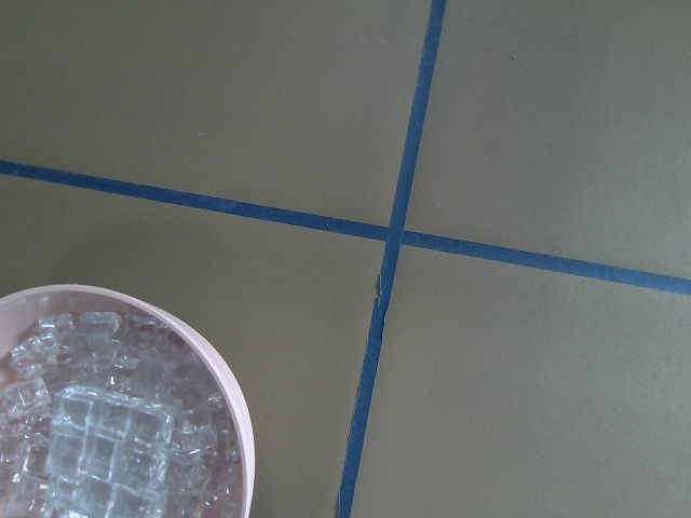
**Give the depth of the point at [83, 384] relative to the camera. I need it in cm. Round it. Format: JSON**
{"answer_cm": 31}

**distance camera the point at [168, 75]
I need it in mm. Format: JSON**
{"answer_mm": 371}

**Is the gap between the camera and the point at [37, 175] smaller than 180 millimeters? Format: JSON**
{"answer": false}

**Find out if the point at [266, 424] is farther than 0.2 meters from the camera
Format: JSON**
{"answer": true}

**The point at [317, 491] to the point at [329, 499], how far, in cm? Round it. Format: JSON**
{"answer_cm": 1}

